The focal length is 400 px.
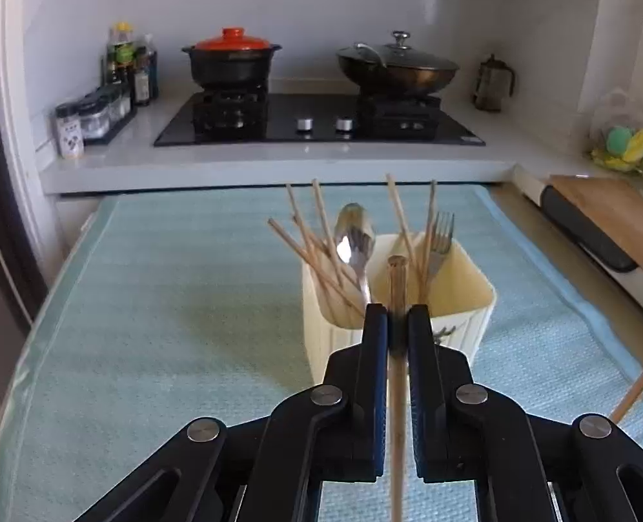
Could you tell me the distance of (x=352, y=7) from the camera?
1043mm

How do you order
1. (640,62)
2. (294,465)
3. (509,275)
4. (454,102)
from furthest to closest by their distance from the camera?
(454,102) > (640,62) > (509,275) > (294,465)

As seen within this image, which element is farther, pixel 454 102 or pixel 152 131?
pixel 454 102

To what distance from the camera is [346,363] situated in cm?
10.0

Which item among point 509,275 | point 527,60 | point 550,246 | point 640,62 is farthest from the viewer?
point 527,60

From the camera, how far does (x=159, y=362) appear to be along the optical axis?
1.360 feet

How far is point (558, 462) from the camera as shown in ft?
0.199

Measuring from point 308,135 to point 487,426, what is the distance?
0.810 metres

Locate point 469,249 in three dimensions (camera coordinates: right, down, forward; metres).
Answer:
(0.236, -0.016, 0.609)

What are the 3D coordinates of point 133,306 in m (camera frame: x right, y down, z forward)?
(-0.248, 0.064, 0.480)

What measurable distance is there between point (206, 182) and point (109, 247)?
0.229 m

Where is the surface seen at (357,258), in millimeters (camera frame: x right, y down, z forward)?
(35, -2, 389)

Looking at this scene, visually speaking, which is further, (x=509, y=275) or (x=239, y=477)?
(x=509, y=275)

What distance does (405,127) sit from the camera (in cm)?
91.1

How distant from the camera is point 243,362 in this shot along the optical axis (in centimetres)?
42.5

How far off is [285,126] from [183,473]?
2.889ft

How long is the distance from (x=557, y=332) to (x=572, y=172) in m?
0.493

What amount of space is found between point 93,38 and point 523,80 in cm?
125.5

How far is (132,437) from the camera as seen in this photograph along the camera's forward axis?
13.23 inches

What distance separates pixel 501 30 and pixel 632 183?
0.705 metres

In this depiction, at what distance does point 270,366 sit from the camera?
423 millimetres

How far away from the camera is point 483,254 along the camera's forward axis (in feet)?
1.965

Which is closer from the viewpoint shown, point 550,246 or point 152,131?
point 550,246
